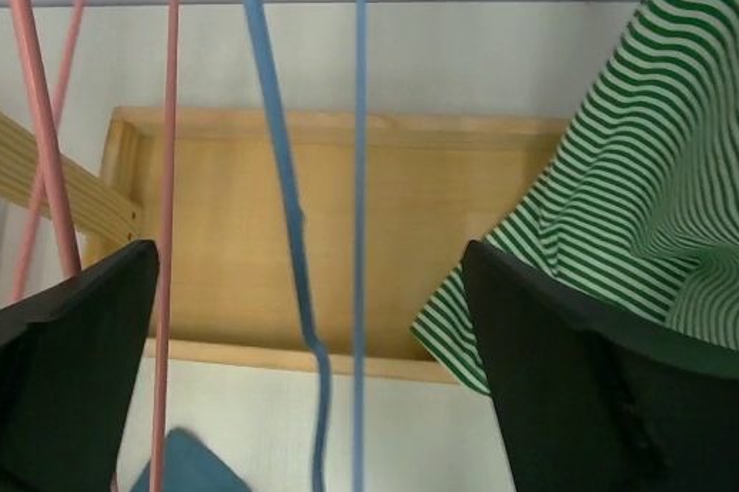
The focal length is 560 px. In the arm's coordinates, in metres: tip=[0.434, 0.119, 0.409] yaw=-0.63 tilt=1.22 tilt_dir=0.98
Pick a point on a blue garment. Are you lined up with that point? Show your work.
Blue garment: pixel (203, 488)
Going straight down, the gripper lands at: (361, 345)
Offset right in the picture ≈ -0.145 m
Offset up in the picture ≈ -0.119 m
Picture right, in the arm's axes = (cos(yaw), sin(yaw)) = (cos(-0.63), sin(-0.63)) = (0.808, -0.589)
Picture up, in the arm's axes = (-sin(yaw), cos(yaw)) = (0.589, 0.808)
Move = offset right * picture right + offset up * picture up = -0.145 * (0.808, -0.589) + (-0.119) * (0.589, 0.808) = (-0.187, -0.011) m
New position = tip + move = (0.434, 0.119) + (-0.187, -0.011) = (0.247, 0.108) m
Length of the move = sqrt((-0.187)^2 + (-0.011)^2) = 0.187 m
Lined up (within 0.02 m)? 0.187 >= 0.02, so no
